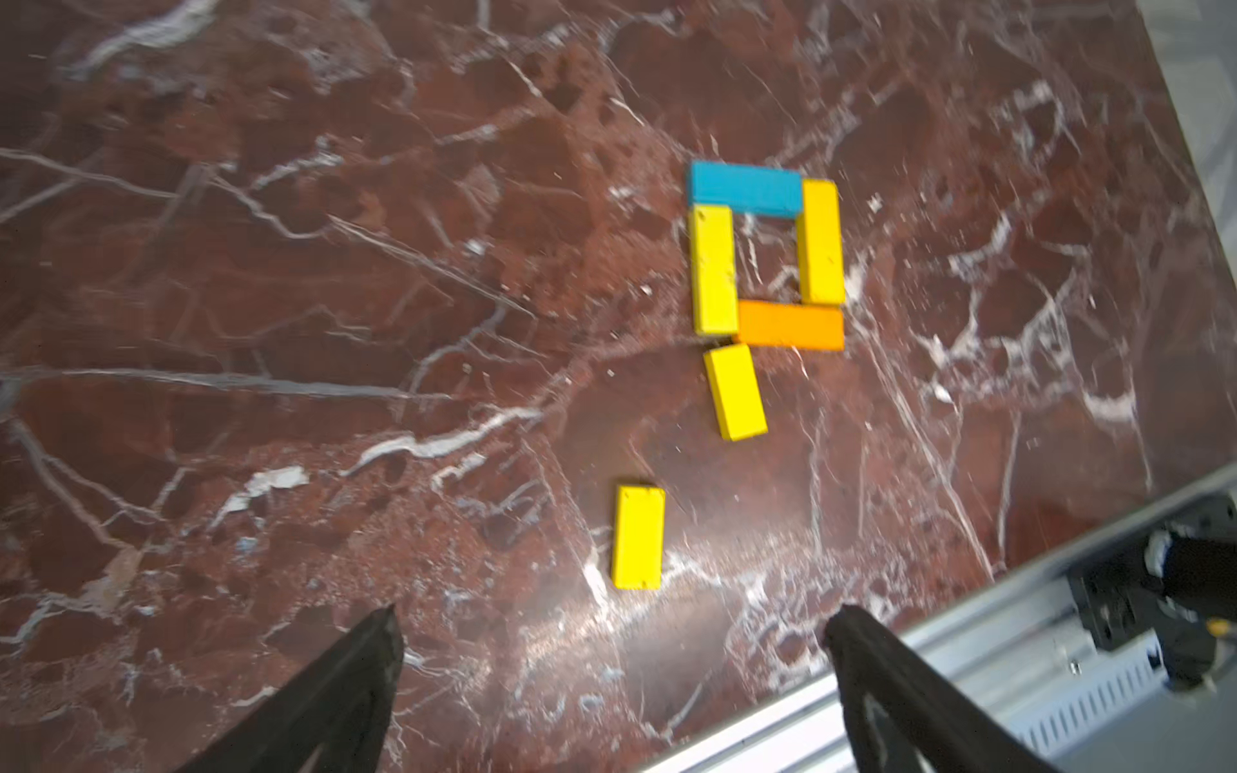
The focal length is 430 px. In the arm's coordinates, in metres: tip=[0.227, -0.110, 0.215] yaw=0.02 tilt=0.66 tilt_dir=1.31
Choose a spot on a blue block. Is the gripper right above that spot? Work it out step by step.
Blue block: at (749, 189)
Spot straight below the gripper: (552, 514)
Error right in the image ≈ 0.144 m
Error up in the image ≈ 0.224 m
Image right, in the arm's axes = (cos(yaw), sin(yaw)) = (cos(0.02), sin(0.02)) = (1.000, 0.020)
Image up, in the arm's axes = (-sin(yaw), cos(yaw)) = (-0.020, 1.000)
Move = error right * image right + error up * image up = 0.144 * (1.000, 0.020) + 0.224 * (-0.020, 1.000) = (0.140, 0.227) m
Goal = tip + move = (0.227, -0.110) + (0.140, 0.227) = (0.367, 0.117) m
Length of the move = sqrt(0.140^2 + 0.227^2) = 0.267 m
Lined up (within 0.02 m)? 0.267 >= 0.02, so no
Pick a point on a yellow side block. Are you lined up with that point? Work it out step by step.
Yellow side block: at (822, 280)
Spot straight below the gripper: (552, 514)
Error right in the image ≈ 0.202 m
Error up in the image ≈ 0.161 m
Image right, in the arm's axes = (cos(yaw), sin(yaw)) = (cos(0.02), sin(0.02)) = (1.000, 0.020)
Image up, in the arm's axes = (-sin(yaw), cos(yaw)) = (-0.020, 1.000)
Move = error right * image right + error up * image up = 0.202 * (1.000, 0.020) + 0.161 * (-0.020, 1.000) = (0.199, 0.165) m
Goal = tip + move = (0.227, -0.110) + (0.199, 0.165) = (0.426, 0.055) m
Length of the move = sqrt(0.199^2 + 0.165^2) = 0.259 m
Lined up (within 0.02 m)? 0.259 >= 0.02, so no
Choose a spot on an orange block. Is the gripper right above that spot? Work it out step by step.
Orange block: at (770, 323)
Spot straight below the gripper: (552, 514)
Error right in the image ≈ 0.158 m
Error up in the image ≈ 0.127 m
Image right, in the arm's axes = (cos(yaw), sin(yaw)) = (cos(0.02), sin(0.02)) = (1.000, 0.020)
Image up, in the arm's axes = (-sin(yaw), cos(yaw)) = (-0.020, 1.000)
Move = error right * image right + error up * image up = 0.158 * (1.000, 0.020) + 0.127 * (-0.020, 1.000) = (0.155, 0.130) m
Goal = tip + move = (0.227, -0.110) + (0.155, 0.130) = (0.382, 0.020) m
Length of the move = sqrt(0.155^2 + 0.130^2) = 0.202 m
Lined up (within 0.02 m)? 0.202 >= 0.02, so no
